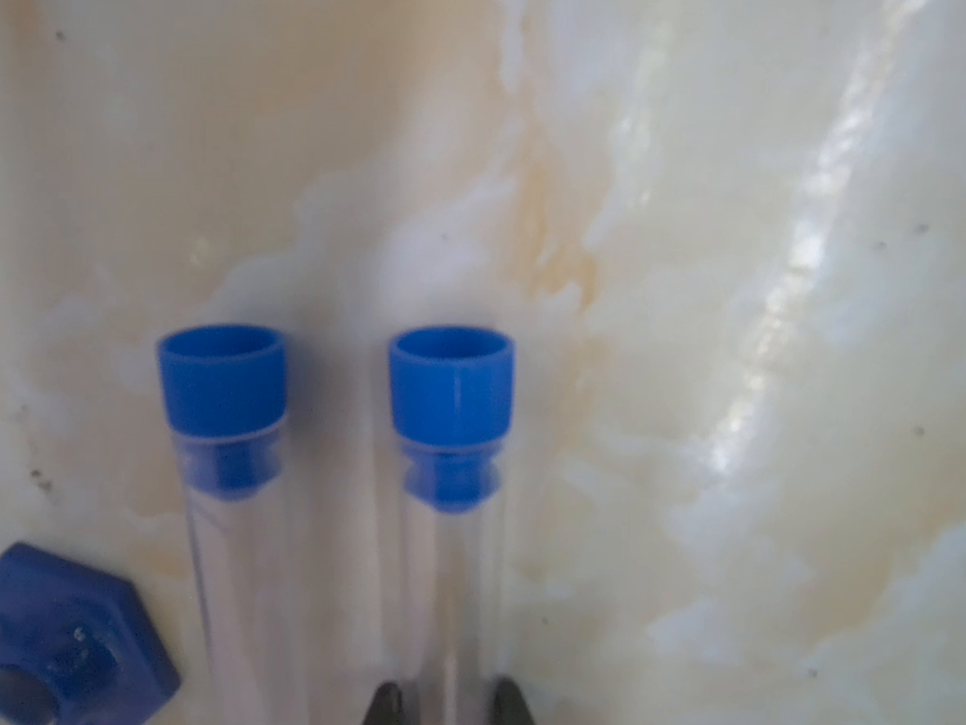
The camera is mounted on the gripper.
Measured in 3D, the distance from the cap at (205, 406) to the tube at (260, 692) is 56 mm.
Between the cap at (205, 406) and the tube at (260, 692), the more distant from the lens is the tube.
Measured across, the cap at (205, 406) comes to 15 mm.
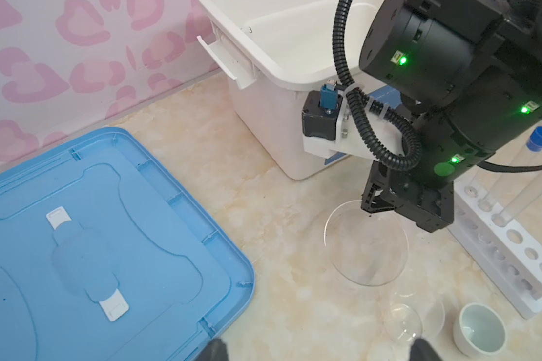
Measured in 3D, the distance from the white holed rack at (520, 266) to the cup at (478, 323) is 74 mm.
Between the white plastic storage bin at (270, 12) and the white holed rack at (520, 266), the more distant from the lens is the white plastic storage bin.
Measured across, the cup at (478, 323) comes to 51 mm.
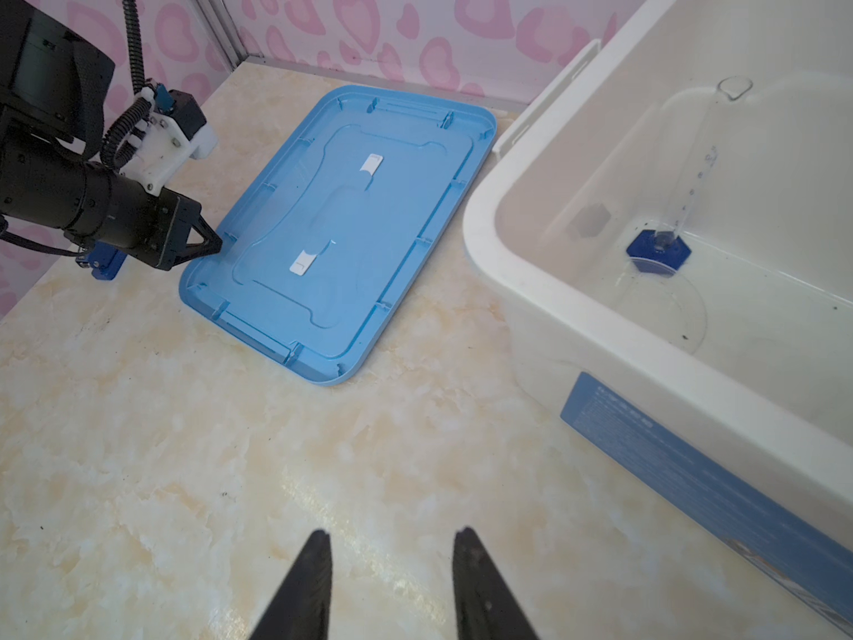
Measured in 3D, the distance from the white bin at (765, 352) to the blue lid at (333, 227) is 375 mm.
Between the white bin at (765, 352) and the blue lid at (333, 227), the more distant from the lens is the blue lid.
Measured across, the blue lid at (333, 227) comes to 339 mm.
